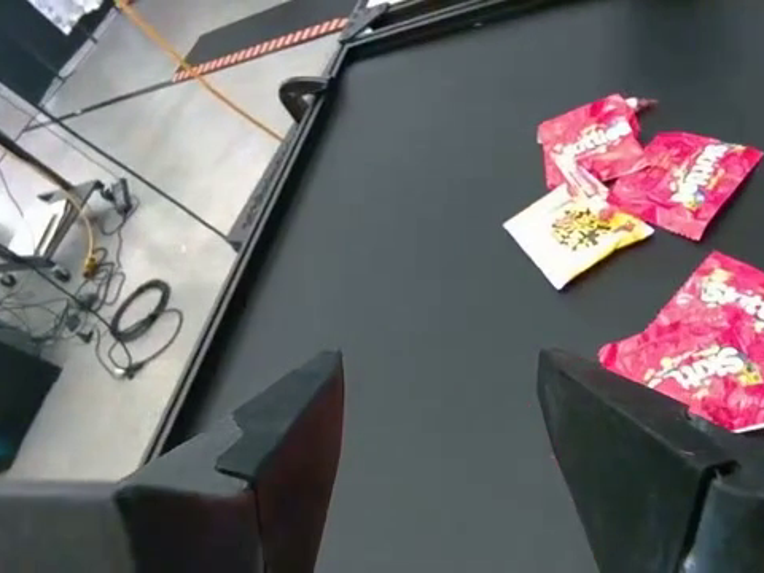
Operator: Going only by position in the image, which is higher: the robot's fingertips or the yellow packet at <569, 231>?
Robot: The yellow packet at <569, 231>.
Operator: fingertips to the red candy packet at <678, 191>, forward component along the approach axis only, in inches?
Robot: About 10.1 in.
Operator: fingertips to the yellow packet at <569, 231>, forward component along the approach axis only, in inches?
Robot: About 10.6 in.
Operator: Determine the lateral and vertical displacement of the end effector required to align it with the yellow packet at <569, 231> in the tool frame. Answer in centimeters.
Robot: Right 11.6 cm / down 3.1 cm.
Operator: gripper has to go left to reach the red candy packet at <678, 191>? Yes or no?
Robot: No.
